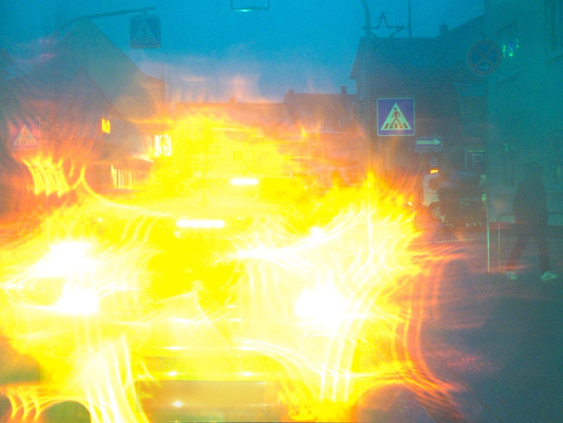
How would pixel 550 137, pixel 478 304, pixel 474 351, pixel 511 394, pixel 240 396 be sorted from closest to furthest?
1. pixel 240 396
2. pixel 511 394
3. pixel 474 351
4. pixel 478 304
5. pixel 550 137

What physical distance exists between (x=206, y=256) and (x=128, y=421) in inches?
35.7

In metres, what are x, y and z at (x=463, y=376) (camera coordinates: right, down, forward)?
(1.43, 1.28, 9.48)

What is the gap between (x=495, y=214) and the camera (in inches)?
1461

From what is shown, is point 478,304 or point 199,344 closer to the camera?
point 199,344

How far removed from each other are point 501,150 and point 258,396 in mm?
25728

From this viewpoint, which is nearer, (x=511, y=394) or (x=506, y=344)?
(x=511, y=394)

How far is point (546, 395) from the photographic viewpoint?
850cm

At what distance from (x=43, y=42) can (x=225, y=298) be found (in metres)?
25.4

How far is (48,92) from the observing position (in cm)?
3058

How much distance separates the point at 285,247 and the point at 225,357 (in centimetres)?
64

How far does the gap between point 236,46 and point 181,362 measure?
1595mm

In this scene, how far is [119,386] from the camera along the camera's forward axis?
5885mm

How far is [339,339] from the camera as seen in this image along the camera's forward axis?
20.0ft

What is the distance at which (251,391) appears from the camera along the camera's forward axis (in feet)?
19.5

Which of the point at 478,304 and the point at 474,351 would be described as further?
the point at 478,304

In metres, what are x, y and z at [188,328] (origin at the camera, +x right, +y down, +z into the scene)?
(-0.46, 0.58, 5.99)

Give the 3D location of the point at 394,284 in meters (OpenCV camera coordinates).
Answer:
(1.73, 1.10, 18.44)

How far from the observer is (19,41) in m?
30.3

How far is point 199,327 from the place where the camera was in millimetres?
5984

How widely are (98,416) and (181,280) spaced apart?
0.78 metres

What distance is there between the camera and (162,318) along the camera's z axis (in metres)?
5.97

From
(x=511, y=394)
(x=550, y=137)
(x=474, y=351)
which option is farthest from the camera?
(x=550, y=137)
